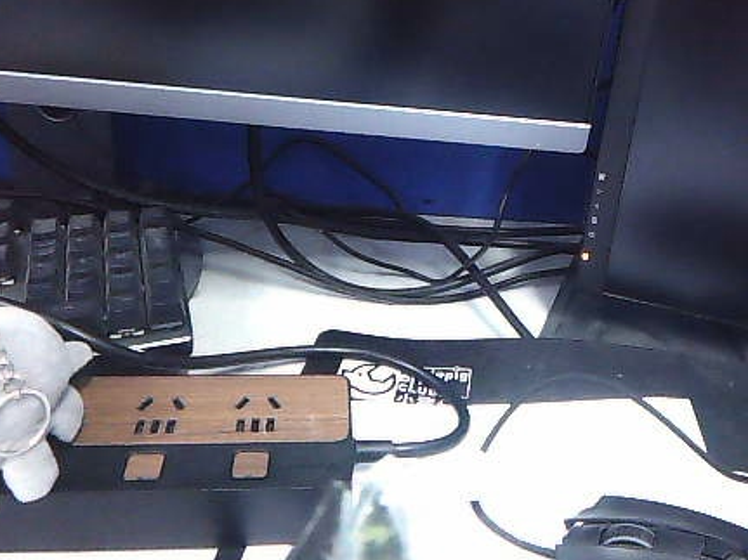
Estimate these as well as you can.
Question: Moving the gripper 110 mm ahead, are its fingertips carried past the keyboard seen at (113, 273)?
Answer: no

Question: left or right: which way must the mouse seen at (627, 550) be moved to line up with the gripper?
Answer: left

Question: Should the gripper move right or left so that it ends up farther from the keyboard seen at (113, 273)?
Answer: right

